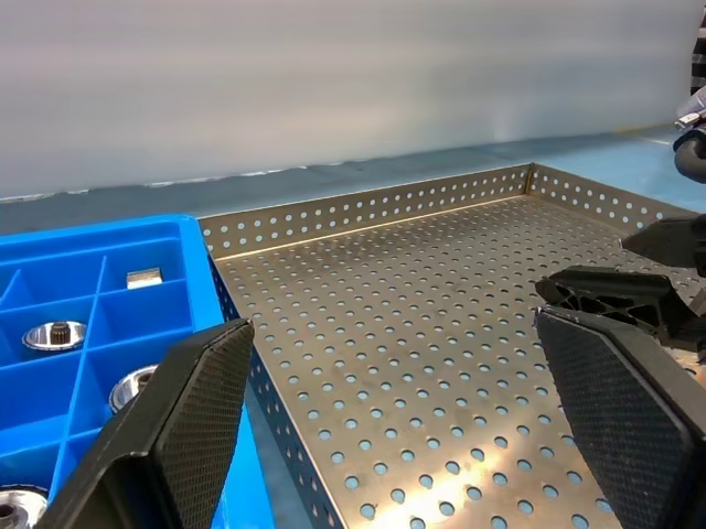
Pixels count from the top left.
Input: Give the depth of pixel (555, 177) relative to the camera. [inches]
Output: 19.9 inches
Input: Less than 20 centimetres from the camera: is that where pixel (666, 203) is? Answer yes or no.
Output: No
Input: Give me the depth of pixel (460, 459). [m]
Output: 0.209 metres
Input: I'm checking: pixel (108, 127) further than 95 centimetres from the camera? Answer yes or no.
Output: No
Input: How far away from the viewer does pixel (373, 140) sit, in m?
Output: 0.646 metres
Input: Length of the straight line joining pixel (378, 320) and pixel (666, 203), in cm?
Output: 31.7 centimetres
